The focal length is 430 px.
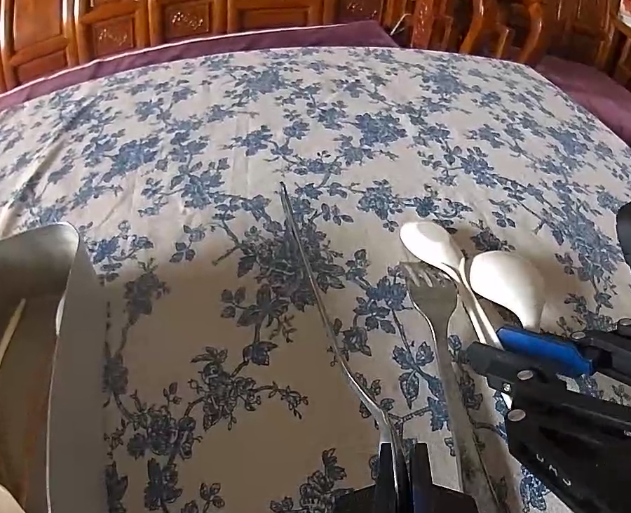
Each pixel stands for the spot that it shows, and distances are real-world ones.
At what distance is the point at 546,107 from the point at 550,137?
110 mm

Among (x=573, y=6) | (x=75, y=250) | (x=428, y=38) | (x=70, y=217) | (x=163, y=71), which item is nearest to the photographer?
(x=75, y=250)

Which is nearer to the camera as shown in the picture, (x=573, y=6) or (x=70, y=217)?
(x=70, y=217)

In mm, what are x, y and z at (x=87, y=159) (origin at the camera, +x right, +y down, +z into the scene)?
(-226, -104, 377)

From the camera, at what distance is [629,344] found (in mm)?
156

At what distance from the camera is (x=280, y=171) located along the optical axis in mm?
342

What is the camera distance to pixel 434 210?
0.311m

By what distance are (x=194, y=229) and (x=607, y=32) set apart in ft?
5.302

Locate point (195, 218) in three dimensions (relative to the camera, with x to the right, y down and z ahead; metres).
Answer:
(-0.085, -0.029, 0.300)

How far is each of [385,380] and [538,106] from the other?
1.578 ft

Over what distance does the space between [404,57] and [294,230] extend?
17.09 inches

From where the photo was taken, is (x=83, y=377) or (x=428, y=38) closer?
(x=83, y=377)

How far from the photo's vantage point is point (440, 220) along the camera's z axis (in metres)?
0.303

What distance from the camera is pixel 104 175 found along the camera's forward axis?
0.351 meters

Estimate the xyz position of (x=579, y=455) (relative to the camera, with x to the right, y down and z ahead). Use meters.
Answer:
(0.087, 0.064, 0.112)

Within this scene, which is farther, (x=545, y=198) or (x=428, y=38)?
(x=428, y=38)

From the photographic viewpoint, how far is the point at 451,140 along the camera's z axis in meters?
0.397

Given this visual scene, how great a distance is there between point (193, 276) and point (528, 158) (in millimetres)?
328

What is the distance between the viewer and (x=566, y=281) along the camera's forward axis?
10.33 inches

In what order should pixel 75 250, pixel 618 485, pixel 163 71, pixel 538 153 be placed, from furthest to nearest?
pixel 163 71 → pixel 538 153 → pixel 75 250 → pixel 618 485

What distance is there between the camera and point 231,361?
0.217 m

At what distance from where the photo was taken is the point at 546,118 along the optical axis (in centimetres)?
47.8

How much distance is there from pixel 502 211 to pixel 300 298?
0.587 feet
